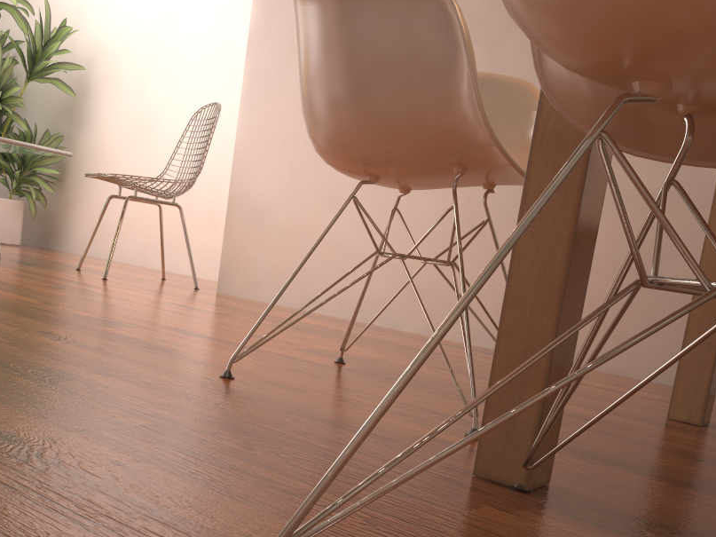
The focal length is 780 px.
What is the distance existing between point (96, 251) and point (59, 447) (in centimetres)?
482

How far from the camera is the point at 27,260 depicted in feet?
13.2

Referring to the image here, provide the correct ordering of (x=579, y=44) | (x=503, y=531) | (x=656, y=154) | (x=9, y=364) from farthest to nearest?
(x=9, y=364), (x=656, y=154), (x=503, y=531), (x=579, y=44)

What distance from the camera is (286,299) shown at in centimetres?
346

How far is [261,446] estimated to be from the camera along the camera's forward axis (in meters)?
0.98

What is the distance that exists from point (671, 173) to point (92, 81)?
5.35 meters

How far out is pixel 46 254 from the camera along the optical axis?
4909mm

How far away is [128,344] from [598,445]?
3.22 ft

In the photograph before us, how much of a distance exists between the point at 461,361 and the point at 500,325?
4.41ft

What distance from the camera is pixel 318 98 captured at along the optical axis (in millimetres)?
1431

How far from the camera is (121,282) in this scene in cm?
345

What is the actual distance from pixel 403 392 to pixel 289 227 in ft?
6.50

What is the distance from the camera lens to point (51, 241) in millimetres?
5727

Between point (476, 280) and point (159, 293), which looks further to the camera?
point (159, 293)

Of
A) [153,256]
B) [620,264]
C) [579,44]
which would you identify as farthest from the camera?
[153,256]

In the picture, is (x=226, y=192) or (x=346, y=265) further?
(x=226, y=192)

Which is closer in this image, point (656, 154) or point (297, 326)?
point (656, 154)

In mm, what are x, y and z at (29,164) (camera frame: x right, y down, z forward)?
(-2266, -712, 5467)

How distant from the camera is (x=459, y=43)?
4.11 ft

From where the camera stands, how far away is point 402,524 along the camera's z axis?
76 centimetres

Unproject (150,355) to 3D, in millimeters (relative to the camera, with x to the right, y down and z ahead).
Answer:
(-423, 176, 1572)

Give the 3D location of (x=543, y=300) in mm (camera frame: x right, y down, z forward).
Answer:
(224, 40, 960)

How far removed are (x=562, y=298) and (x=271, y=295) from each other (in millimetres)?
2634
